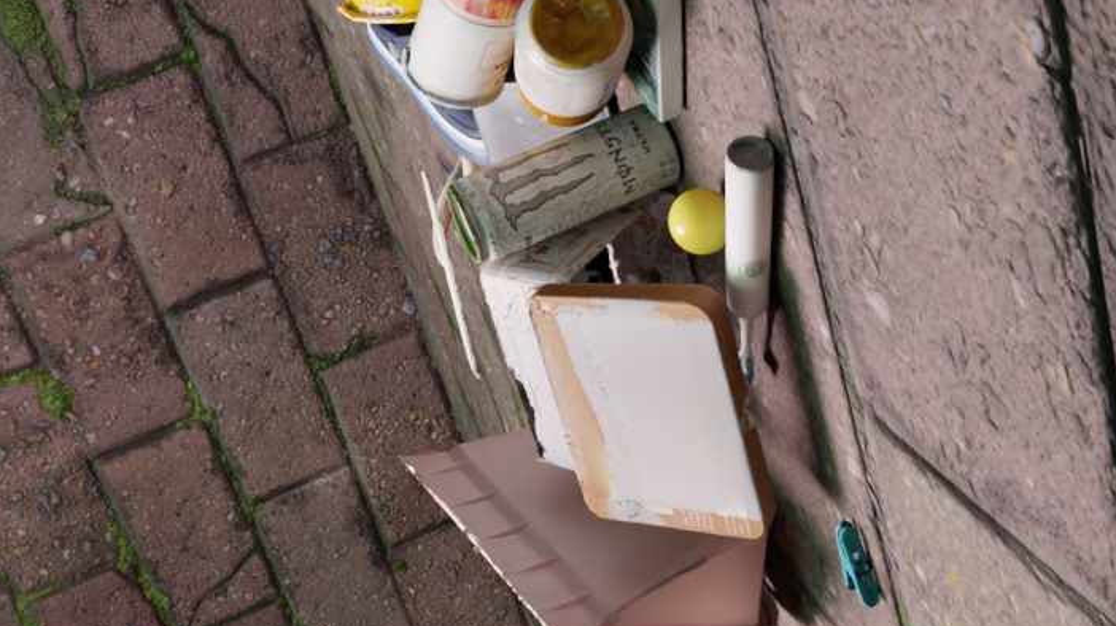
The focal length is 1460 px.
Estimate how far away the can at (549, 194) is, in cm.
95.1
